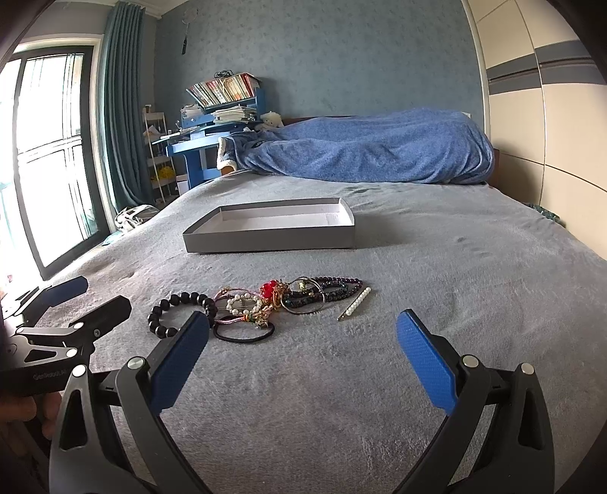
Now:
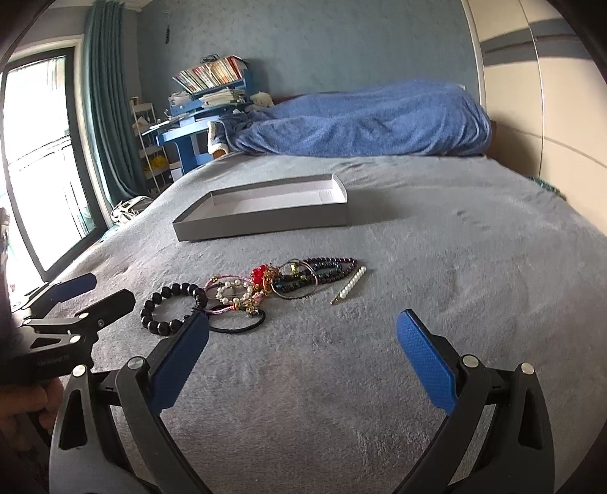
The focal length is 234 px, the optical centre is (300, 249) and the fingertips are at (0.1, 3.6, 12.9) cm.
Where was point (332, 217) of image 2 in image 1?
[338, 239]
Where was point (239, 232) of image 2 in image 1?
[248, 248]
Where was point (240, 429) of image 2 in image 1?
[248, 433]
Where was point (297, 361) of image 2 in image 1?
[305, 371]
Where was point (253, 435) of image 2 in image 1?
[261, 439]
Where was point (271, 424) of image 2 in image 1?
[279, 429]
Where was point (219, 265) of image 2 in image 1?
[228, 278]
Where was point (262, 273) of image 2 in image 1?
[272, 288]
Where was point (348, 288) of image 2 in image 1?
[354, 306]
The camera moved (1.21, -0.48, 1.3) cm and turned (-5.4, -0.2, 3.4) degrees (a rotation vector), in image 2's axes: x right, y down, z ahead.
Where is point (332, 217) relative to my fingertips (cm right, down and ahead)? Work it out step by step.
Match in image 1: (338, 239)
Lens distortion: small
Corrected for the turn = (338, 239) rotated by (5.4, 0.2, -3.4) degrees = (338, 214)
Parallax in x = 338 - 332 = 6 px, too small to triangulate
Estimated depth ~ 33.1 cm
Right of the camera = (x - centre x) * depth / focal length = (332 - 300) * 33.1 / 234 = 4.5 cm
Down from the camera = (y - centre y) * depth / focal length = (217 - 249) * 33.1 / 234 = -4.5 cm
Offset = (right, down, depth) - fingertips = (4.5, -4.5, 33.1) - (0.1, 3.6, 12.9) = (4.4, -8.1, 20.2) cm
Between the fingers? no
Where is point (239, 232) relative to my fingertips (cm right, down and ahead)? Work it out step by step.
Match in image 1: (248, 248)
Lens distortion: small
Corrected for the turn = (248, 248) rotated by (5.4, 0.2, -3.4) degrees = (248, 229)
Parallax in x = 248 - 239 = 9 px, too small to triangulate
Estimated depth ~ 35.6 cm
Right of the camera ~ -9.6 cm
Down from the camera ~ -2.6 cm
Offset = (right, down, depth) - fingertips = (-9.6, -2.6, 35.6) - (0.1, 3.6, 12.9) = (-9.7, -6.2, 22.7) cm
Between the fingers? no
